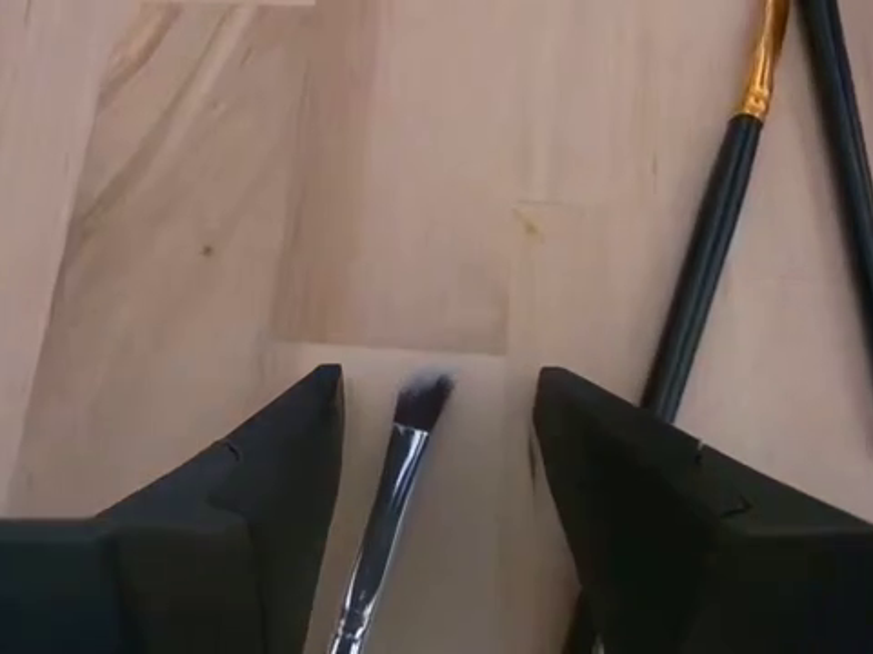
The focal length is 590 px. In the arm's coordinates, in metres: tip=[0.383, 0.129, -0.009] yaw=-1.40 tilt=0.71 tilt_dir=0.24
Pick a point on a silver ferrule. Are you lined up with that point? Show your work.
Silver ferrule: pixel (386, 500)
Where the gripper would land if lowered vertically: (452, 430)
Error right in the picture ≈ -0.012 m
Error up in the picture ≈ -0.013 m
Picture right, in the arm's axes = (cos(yaw), sin(yaw)) = (cos(-1.40), sin(-1.40)) = (0.170, -0.985)
Picture up, in the arm's axes = (-sin(yaw), cos(yaw)) = (0.985, 0.170)
Move = error right · picture right + error up · picture up = -0.012 · (0.170, -0.985) + (-0.013) · (0.985, 0.170) = (-0.015, 0.010) m
New position = tip + move = (0.383, 0.129) + (-0.015, 0.010) = (0.368, 0.139) m
Distance to move = √((-0.015)² + 0.010²) = 0.018 m
Lined up (within 0.02 m)? 0.018 < 0.02, so yes
